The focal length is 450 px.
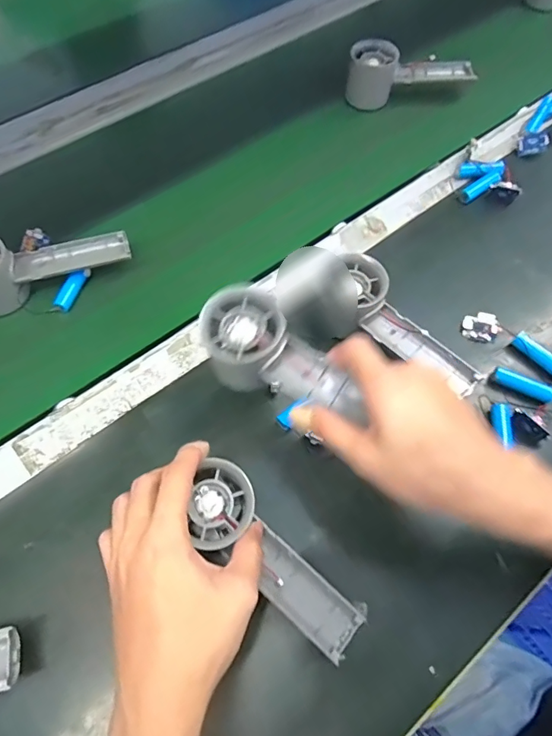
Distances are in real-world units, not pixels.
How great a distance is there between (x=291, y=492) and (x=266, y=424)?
59 millimetres

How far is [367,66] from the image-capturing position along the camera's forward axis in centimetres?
53.8

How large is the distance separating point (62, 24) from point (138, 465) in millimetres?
1003

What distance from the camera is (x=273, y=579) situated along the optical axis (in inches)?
12.34

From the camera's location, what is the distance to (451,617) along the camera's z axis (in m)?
0.318

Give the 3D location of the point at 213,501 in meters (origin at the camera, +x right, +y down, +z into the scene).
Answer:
(-0.043, 0.091, 0.309)

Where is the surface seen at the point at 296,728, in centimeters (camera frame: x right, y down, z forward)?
(1.3, 23.3, 29.2)

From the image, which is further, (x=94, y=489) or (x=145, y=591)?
(x=94, y=489)

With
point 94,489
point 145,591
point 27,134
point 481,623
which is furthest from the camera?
point 27,134

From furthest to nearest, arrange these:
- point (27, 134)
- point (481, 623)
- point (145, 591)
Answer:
point (27, 134)
point (481, 623)
point (145, 591)

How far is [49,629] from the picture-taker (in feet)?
1.070

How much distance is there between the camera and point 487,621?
31.0 centimetres

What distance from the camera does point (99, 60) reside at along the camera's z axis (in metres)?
1.005

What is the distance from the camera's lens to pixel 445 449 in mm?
246

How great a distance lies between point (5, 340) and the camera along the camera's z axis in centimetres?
65.2

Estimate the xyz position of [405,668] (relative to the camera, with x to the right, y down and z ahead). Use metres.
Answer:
(0.089, 0.207, 0.311)

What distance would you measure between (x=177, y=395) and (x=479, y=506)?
0.251 m

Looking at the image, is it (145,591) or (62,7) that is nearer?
(145,591)

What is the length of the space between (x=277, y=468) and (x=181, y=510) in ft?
0.401

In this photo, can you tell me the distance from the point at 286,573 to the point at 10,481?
22.9 centimetres

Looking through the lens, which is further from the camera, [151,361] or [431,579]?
[151,361]

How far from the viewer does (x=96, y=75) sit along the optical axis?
1.019 m

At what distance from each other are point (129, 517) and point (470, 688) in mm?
375
